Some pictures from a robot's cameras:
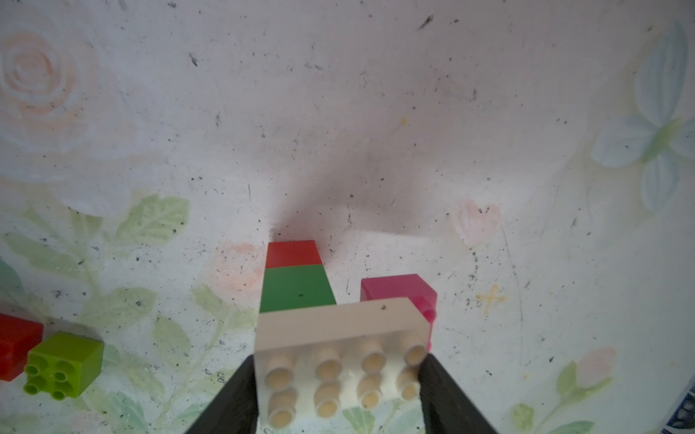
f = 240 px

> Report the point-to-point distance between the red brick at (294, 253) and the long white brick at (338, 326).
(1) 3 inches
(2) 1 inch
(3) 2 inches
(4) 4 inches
(1) 3 inches
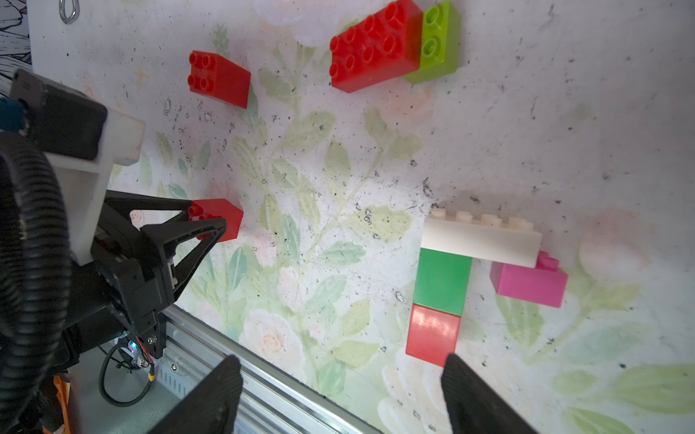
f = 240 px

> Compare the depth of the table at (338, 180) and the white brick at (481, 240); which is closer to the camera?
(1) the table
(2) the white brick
(2) the white brick
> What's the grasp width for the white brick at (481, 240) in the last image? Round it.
1 inch
